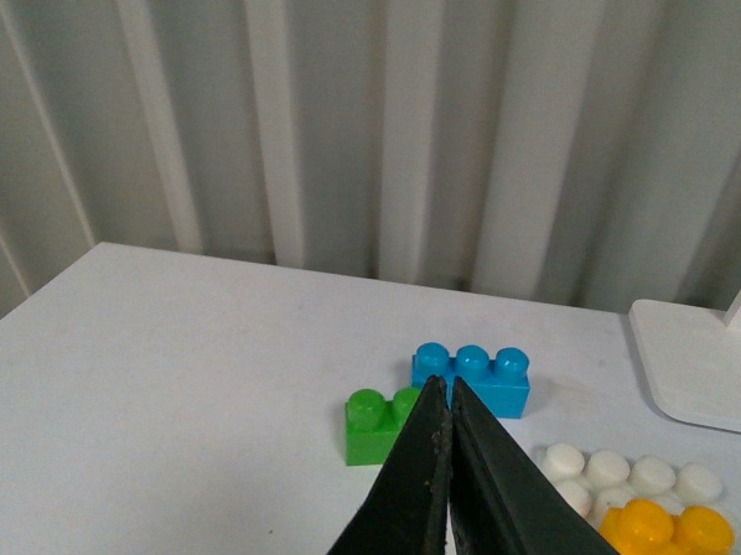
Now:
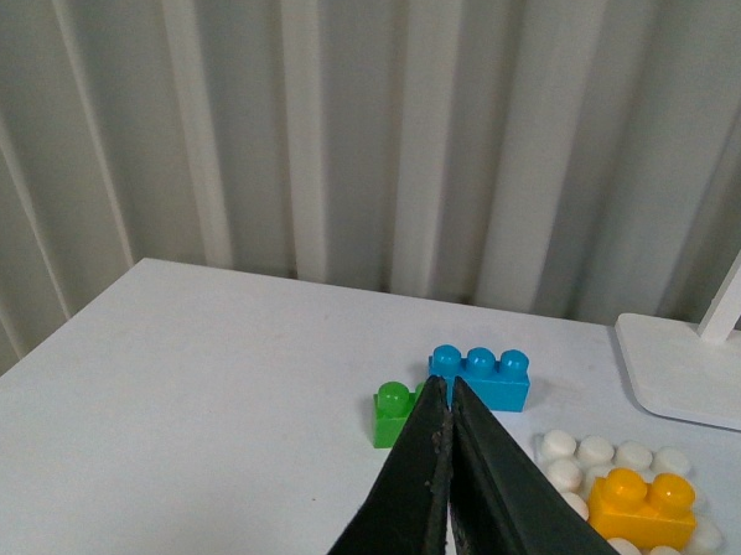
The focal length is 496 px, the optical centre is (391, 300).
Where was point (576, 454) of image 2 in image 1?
[585, 472]
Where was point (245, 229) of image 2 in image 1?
[215, 210]
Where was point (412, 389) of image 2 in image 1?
[389, 396]
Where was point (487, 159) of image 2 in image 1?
[483, 125]
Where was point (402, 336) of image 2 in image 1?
[385, 329]
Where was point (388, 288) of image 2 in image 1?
[375, 271]
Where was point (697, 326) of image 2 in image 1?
[723, 314]
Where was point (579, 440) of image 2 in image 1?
[588, 455]
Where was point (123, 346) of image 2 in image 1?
[67, 344]
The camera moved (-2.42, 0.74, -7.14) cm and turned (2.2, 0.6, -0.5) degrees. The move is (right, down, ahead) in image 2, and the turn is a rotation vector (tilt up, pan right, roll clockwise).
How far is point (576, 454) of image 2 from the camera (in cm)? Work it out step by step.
Same point in image 1: (585, 472)
Lens distortion: small
Corrected for the turn = (585, 472) rotated by (-2.2, -0.6, 0.5) degrees = (580, 495)
Parallax in y = 495 - 454 = 41 px
Pixels from centre = 495 - 300 = 195 px
Depth = (focal length × move down - pixels from centre × move ahead) / parallax = (496 × 0.74 - 195 × (-7.14)) / 41 = (367.04 - (-1392.3)) / 41 = 1759.34 / 41 = 42.9 cm
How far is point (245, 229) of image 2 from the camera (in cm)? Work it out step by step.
Same point in image 1: (215, 210)
Lens distortion: small
Corrected for the turn = (215, 210) rotated by (-2.2, -0.6, 0.5) degrees = (211, 228)
Parallax in x = 211 - 245 = -34 px
Pixels from centre = 211 - 391 = -180 px
Depth = (focal length × move right - pixels from centre × move ahead) / parallax = (496 × (-2.42) - (-180) × (-7.14)) / (-34) = (-1200.32 - 1285.2) / (-34) = -2485.52 / (-34) = 73.1 cm
